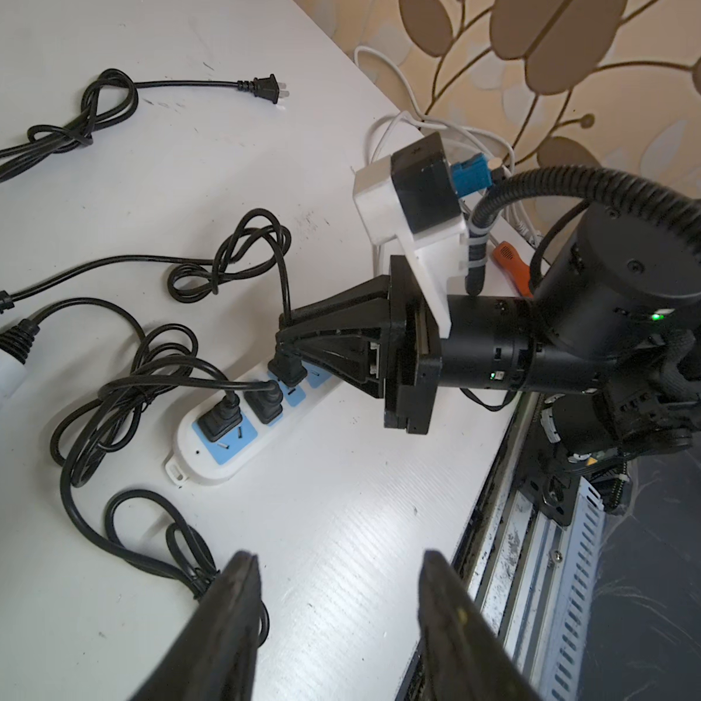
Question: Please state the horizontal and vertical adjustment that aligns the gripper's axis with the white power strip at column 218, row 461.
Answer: Move 8.3cm left and 9.9cm down.

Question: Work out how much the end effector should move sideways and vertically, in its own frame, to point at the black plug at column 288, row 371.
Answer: It's 3.8cm left and 5.7cm down.

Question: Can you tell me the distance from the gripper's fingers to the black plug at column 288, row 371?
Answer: 20.2cm from the fingertips.

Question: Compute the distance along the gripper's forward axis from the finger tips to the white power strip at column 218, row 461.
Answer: That'd be 14.6cm.

